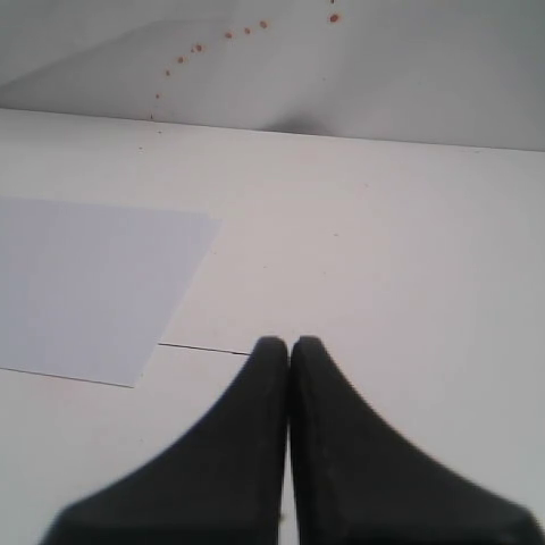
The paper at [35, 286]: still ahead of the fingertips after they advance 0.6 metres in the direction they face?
no
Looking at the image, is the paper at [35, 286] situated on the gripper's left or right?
Aligning the TCP with the paper at [35, 286] requires a shift to the left.
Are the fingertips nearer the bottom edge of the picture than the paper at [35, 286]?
Yes.
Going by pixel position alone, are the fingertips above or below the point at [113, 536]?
The fingertips appear above the point at [113, 536] in the frame.
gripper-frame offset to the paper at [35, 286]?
The fingertips will meet the paper at [35, 286] after a gripper-frame move of 0.183 metres left, 0.102 metres down and 0.290 metres forward.
